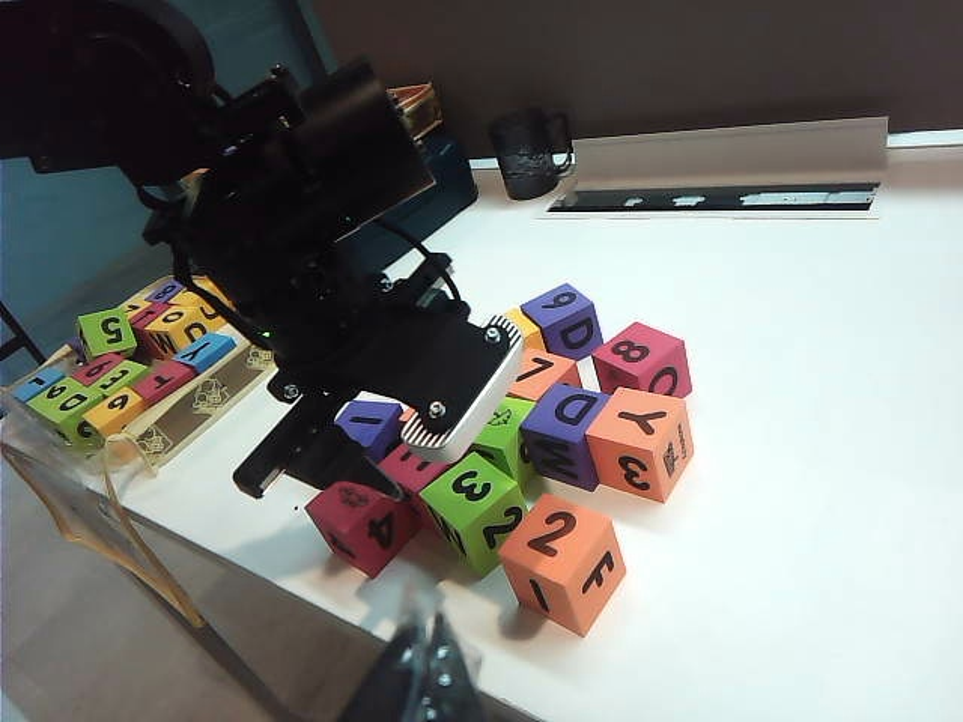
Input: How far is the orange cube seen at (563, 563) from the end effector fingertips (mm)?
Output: 303 millimeters
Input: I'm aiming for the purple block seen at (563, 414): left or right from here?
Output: Right
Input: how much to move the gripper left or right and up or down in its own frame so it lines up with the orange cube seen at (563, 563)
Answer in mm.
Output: Right 46 millimeters, down 217 millimeters
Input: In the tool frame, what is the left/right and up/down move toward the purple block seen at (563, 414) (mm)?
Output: Right 54 millimeters, down 205 millimeters
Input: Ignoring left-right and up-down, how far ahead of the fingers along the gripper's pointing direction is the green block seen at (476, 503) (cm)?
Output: 26.5 centimeters
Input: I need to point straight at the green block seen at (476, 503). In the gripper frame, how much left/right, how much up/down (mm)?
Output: Left 6 millimeters, down 228 millimeters
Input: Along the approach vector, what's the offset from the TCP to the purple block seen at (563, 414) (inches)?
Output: 13.1 inches
